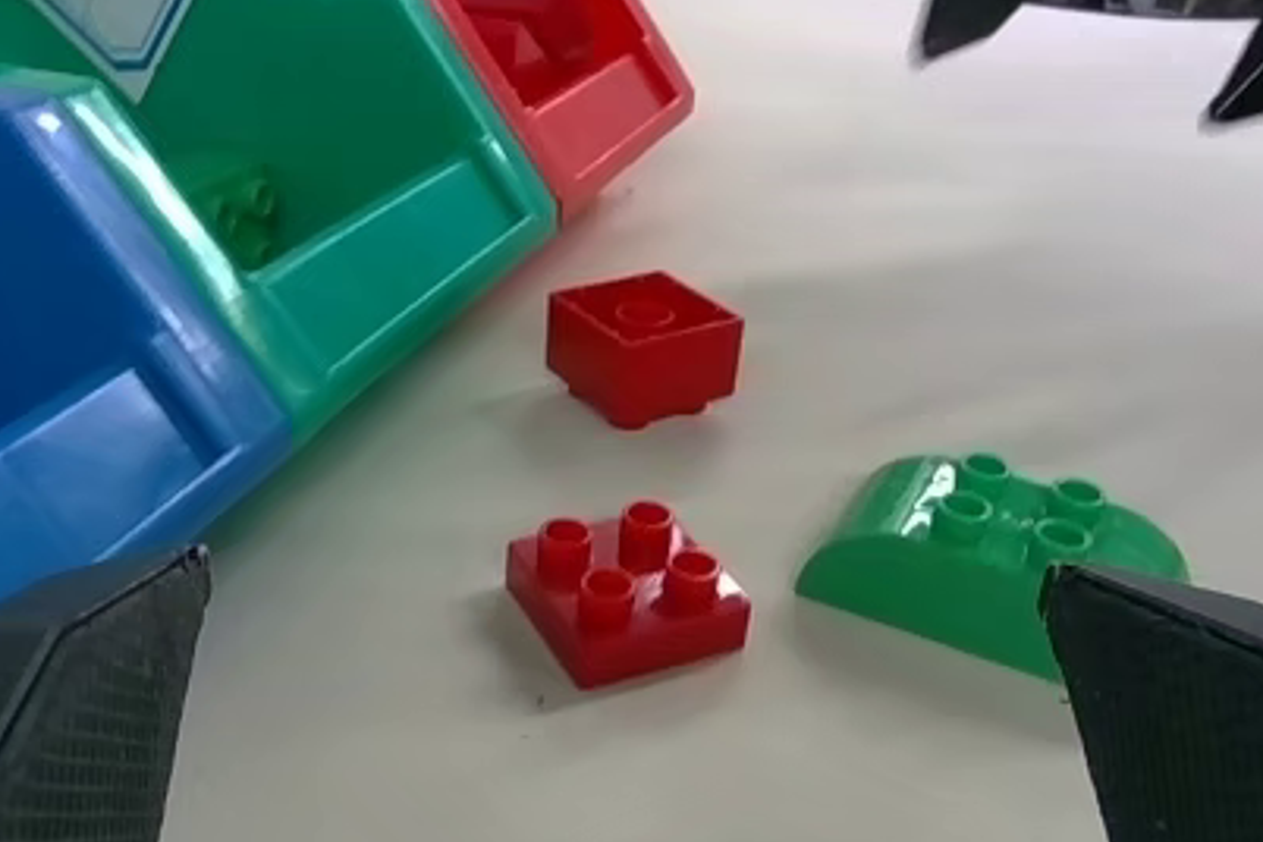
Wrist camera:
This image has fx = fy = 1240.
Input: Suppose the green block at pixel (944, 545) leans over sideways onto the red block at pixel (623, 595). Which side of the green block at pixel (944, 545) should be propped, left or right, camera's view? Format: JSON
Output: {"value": "left"}
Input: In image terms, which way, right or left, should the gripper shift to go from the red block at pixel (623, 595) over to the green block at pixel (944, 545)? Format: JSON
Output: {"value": "right"}
